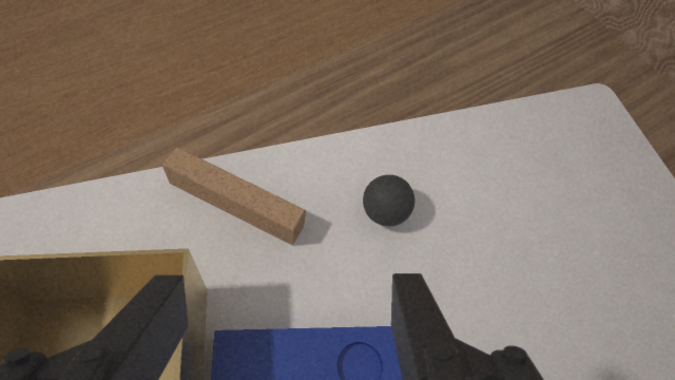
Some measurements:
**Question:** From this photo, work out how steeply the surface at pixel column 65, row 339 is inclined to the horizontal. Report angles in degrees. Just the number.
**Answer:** 0

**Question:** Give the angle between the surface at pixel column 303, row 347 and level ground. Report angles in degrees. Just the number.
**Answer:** 0

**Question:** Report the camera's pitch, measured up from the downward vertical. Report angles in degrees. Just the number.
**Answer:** 29

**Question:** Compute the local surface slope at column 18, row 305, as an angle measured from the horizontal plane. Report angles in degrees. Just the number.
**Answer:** 90

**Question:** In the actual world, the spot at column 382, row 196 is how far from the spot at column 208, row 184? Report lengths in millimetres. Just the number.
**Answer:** 127

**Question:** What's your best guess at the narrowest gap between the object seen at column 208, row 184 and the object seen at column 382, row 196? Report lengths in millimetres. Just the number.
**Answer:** 46

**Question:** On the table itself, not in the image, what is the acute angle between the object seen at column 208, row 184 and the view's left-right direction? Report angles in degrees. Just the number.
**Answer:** 26

